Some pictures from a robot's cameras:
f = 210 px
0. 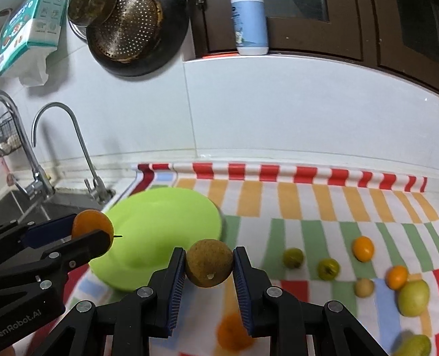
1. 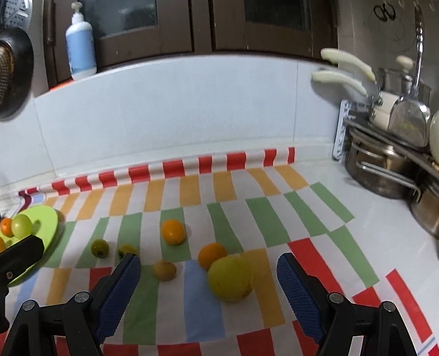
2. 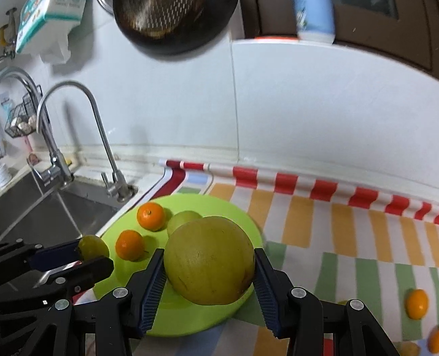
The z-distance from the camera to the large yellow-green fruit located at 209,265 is nine centimetres.
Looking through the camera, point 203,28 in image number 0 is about thirty-six centimetres away.
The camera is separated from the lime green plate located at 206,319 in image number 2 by sixteen centimetres.
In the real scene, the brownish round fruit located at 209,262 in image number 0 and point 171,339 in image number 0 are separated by fifteen centimetres, point to point.
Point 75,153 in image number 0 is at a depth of fifty-one centimetres.
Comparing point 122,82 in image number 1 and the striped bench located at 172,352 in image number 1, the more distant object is point 122,82 in image number 1.
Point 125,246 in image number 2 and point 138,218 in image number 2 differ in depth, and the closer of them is point 125,246 in image number 2.
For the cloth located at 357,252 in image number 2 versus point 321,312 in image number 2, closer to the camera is point 321,312 in image number 2.
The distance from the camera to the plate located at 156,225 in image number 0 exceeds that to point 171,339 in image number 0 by sixteen centimetres.
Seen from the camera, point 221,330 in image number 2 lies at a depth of sixteen centimetres.
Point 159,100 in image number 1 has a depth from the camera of thirty-eight centimetres.
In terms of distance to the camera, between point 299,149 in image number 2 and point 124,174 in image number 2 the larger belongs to point 124,174 in image number 2.
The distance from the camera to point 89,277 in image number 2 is eleven centimetres.
